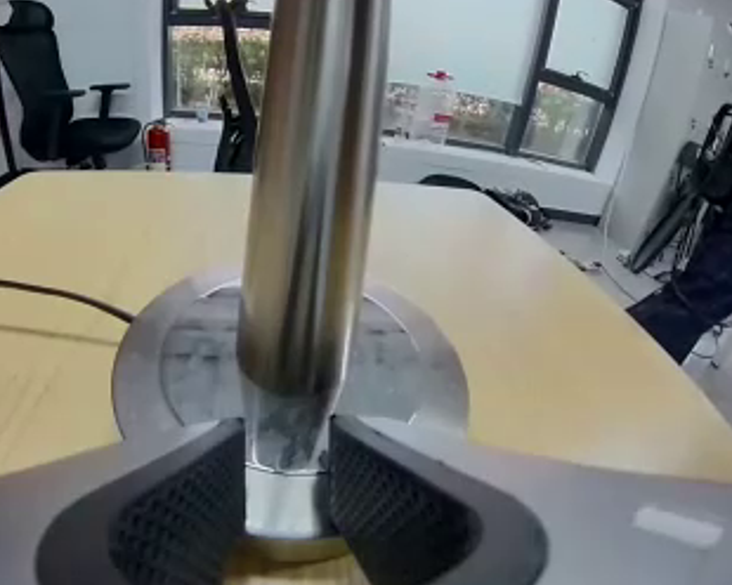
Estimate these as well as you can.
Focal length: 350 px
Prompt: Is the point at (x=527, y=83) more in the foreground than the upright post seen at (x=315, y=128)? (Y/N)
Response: N

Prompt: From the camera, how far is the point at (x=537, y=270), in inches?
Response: about 13.1 inches

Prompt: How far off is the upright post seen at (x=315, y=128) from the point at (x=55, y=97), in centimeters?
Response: about 178.5 centimeters

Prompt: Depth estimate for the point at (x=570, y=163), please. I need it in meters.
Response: about 2.979 meters

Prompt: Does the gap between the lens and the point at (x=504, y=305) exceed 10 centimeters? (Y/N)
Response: Y

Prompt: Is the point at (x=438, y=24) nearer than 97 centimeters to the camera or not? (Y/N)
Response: N

